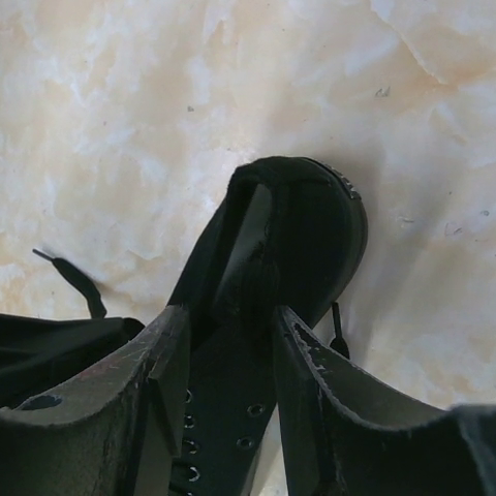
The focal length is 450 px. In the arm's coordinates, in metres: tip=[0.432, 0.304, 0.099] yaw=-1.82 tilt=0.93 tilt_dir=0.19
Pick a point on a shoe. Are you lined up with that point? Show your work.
Shoe: pixel (277, 252)
Where the gripper would land if it went straight down: (248, 305)
Error right in the picture ~ 0.011 m
Error up in the picture ~ 0.019 m
Picture right, in the arm's axes = (cos(yaw), sin(yaw)) = (cos(-1.82), sin(-1.82)) = (-0.247, -0.969)
Picture up, in the arm's axes = (-sin(yaw), cos(yaw)) = (0.969, -0.247)
Move = error right * picture right + error up * picture up = 0.011 * (-0.247, -0.969) + 0.019 * (0.969, -0.247) = (0.016, -0.015) m
Goal = tip + move = (0.432, 0.304) + (0.016, -0.015) = (0.448, 0.289) m
Length of the move = sqrt(0.016**2 + (-0.015)**2) = 0.022 m
Lined up (within 0.02 m)? 0.022 >= 0.02, so no
